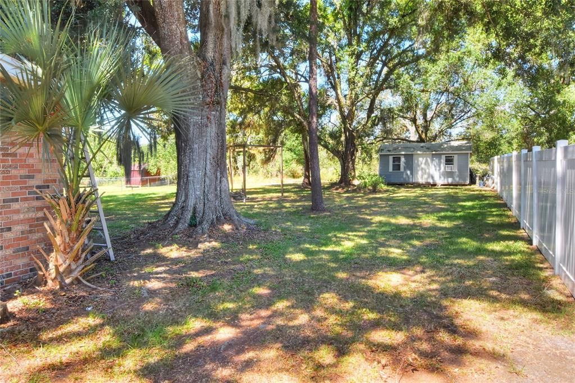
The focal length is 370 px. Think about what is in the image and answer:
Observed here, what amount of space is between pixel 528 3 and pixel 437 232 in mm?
7604

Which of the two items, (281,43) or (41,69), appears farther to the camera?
(281,43)

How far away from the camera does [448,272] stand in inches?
175

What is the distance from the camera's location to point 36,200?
417cm

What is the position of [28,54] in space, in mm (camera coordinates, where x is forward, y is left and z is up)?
(3166, 2221, 1179)

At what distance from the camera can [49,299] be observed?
351 centimetres

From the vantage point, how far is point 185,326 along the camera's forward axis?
10.2 ft

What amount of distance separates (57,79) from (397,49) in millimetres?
15922

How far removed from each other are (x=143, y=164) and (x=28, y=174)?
1.20 m

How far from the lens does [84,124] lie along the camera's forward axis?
344cm

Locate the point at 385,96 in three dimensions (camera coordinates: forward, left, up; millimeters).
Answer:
(18047, -4797, 4659)

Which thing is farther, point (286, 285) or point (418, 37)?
point (418, 37)

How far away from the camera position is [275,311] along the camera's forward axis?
3391mm

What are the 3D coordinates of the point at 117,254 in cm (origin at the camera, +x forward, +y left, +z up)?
(547, 252, -94)

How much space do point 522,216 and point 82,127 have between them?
721cm

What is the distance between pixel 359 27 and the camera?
52.7ft

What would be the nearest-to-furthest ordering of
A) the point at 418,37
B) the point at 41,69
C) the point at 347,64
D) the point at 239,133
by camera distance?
the point at 41,69, the point at 418,37, the point at 347,64, the point at 239,133

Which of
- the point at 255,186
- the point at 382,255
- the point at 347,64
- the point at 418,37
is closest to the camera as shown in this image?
the point at 382,255

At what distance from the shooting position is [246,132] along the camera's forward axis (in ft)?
62.7

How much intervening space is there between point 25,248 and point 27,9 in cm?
248

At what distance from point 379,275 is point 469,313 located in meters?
1.26

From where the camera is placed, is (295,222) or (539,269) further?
(295,222)

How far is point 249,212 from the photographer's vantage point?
33.5 feet
